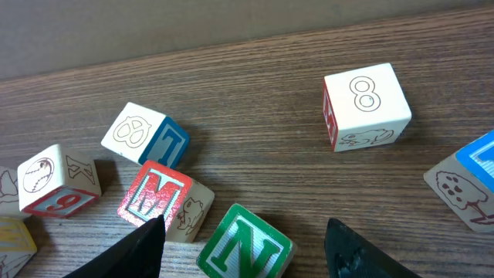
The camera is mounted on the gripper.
Along where the gripper points, the separation between its tips and the dog-picture cube located at 57,176 is 43 millimeters.
For the fingers to line up with the dog-picture cube located at 57,176, the hand should shift 103 millimeters to the left.
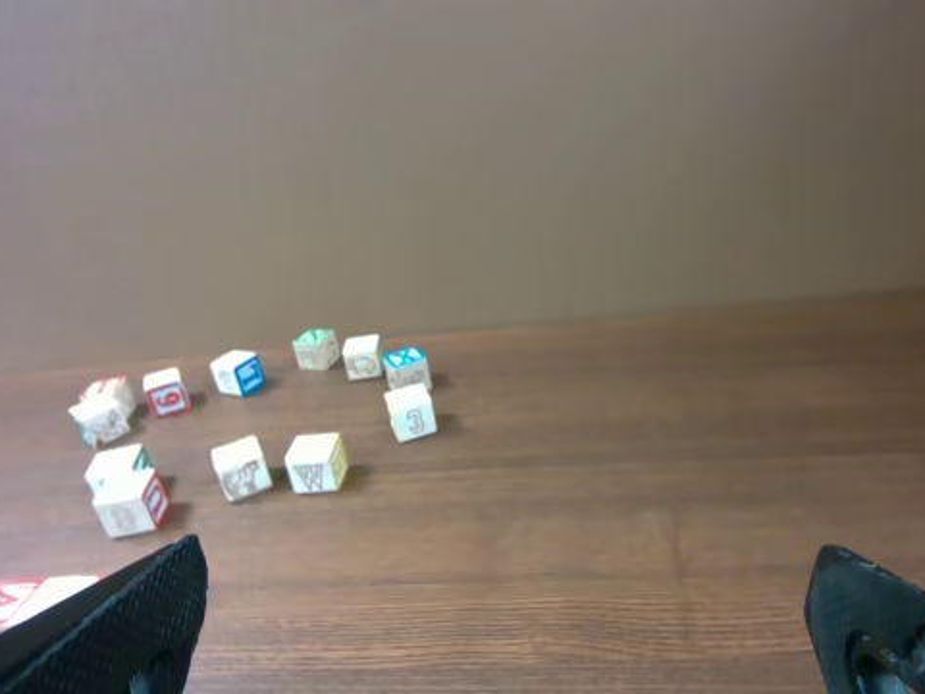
Along where the gripper points, the separation between its tips and the dog-picture cube located at 411,413 is 328 millimeters.
For the fingers to line up with the dog-picture cube located at 411,413, the hand should shift 73 millimeters to the left.
